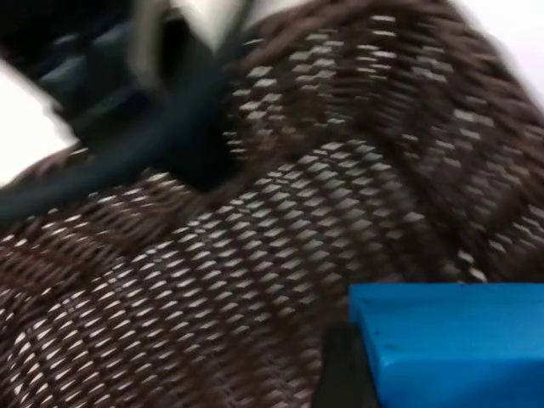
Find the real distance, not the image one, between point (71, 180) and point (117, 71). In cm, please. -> roughly 4.0 centimetres
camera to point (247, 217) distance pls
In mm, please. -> roughly 311 millimetres
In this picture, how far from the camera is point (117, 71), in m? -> roughly 0.149 metres
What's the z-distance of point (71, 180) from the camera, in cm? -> roughly 12.7 centimetres
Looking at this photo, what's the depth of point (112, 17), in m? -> roughly 0.150 metres
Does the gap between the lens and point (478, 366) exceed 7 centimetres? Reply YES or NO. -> YES
